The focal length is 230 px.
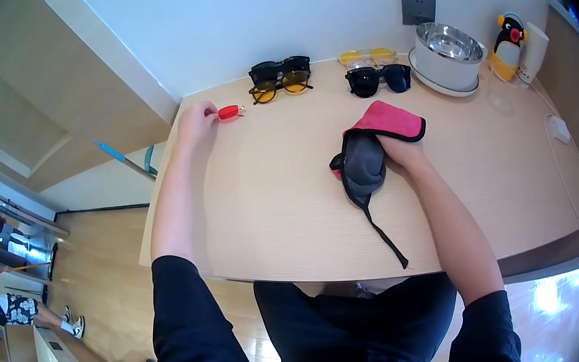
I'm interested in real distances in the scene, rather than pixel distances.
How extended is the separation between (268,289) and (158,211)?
1.509 ft

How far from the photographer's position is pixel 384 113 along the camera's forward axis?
327mm

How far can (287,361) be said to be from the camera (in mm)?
489

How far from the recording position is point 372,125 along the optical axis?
0.336 metres

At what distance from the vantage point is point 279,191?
0.392 m

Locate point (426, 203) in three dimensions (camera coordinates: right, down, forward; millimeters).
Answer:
(204, 30, 296)

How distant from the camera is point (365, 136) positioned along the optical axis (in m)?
0.353

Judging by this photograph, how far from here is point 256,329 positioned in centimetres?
97.6

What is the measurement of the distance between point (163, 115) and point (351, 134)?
516mm

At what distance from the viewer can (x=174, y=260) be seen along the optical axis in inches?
10.77

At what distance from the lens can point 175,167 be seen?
0.375 m

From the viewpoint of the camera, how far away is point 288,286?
684 millimetres

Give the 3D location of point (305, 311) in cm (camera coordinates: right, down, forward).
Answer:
(5.0, 36.8, 57.7)

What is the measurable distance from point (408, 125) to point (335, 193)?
0.158 metres

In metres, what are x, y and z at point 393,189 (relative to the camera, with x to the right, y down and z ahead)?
(0.166, 0.012, 0.343)
